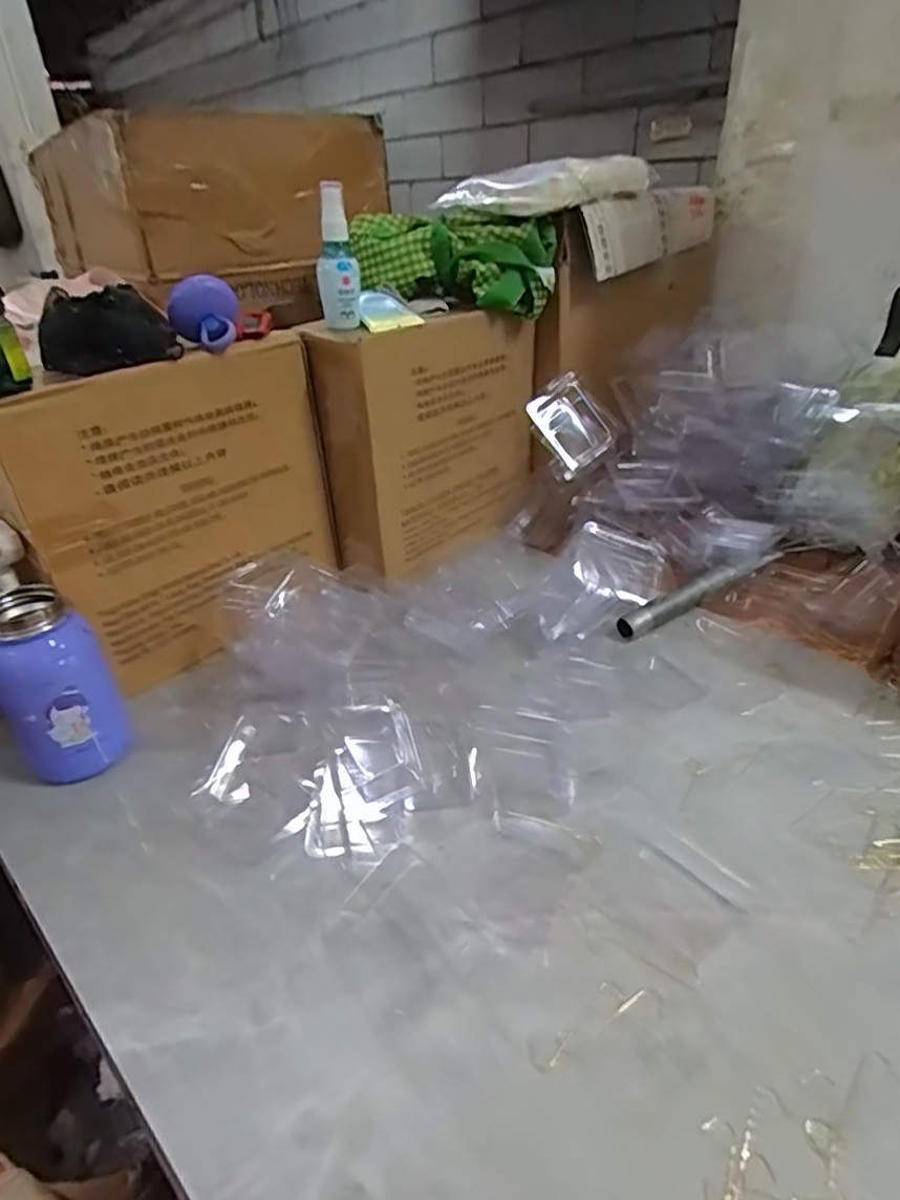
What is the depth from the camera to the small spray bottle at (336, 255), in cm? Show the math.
Edge pixels: (332, 181), (342, 331)
True span parallel to the image plane ≈ 14.0 cm
Span in pixels = √((342 − 332)² + (331 − 181)²) = 150 px
Focal length ≈ 660 px
Distance = focal length × true span / span in pixels = 660 × 14.0 / 150 = 61.6 cm
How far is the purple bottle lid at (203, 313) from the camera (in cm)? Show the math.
Edge pixels: (209, 274), (209, 352)
True span parallel to the image plane ≈ 6.7 cm
Span in pixels = 352 − 274 = 78 px
Distance = focal length × true span / span in pixels = 660 × 6.7 / 78 = 56.7 cm
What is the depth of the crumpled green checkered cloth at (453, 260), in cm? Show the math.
Edge pixels: (351, 246), (556, 256)
True span parallel to the image plane ≈ 22.1 cm
Span in pixels = √((556 − 351)² + (256 − 246)²) = 205 px
Distance = focal length × true span / span in pixels = 660 × 22.1 / 205 = 71.2 cm
